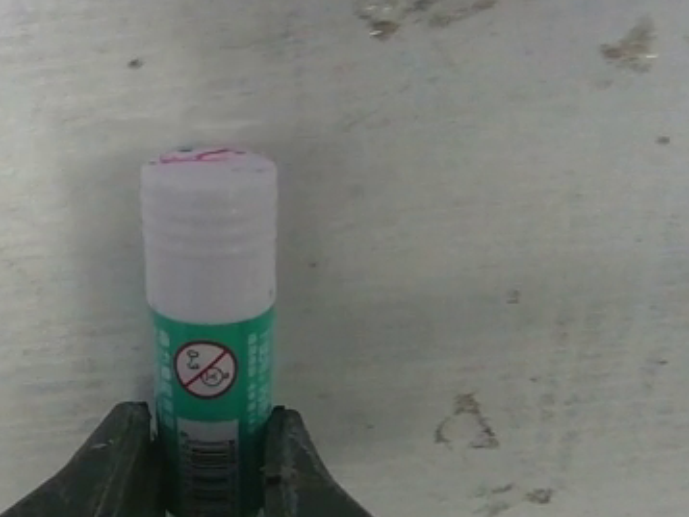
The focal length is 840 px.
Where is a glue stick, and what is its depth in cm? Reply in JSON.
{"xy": [203, 183], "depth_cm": 11.7}
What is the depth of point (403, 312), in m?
0.15
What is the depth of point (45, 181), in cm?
13.7
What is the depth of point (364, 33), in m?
0.13
